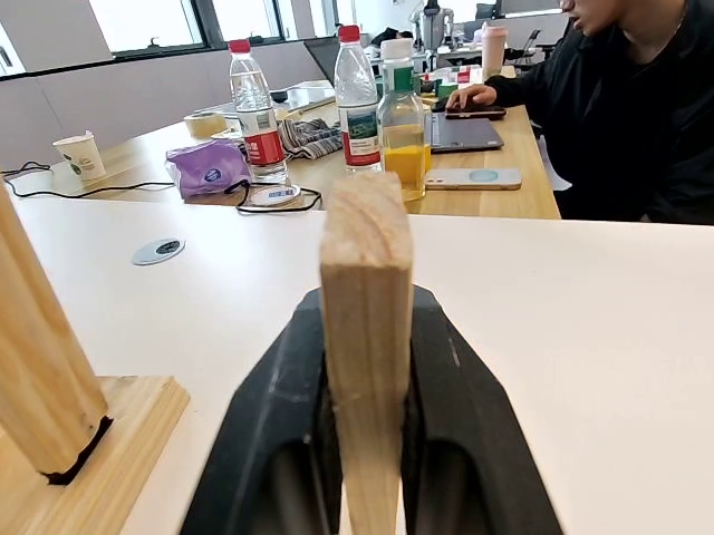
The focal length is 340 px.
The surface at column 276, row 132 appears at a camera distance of 601 mm.
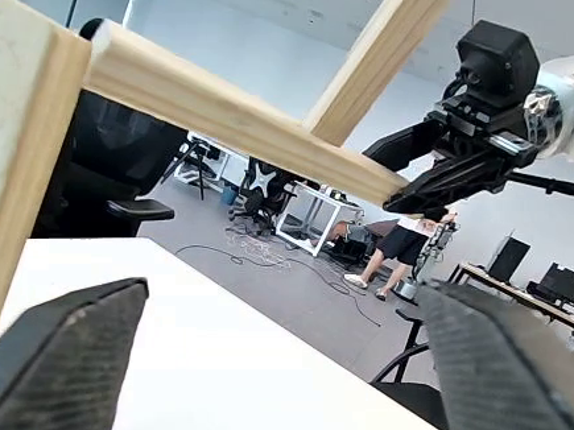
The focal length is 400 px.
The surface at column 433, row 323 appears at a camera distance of 86 mm.
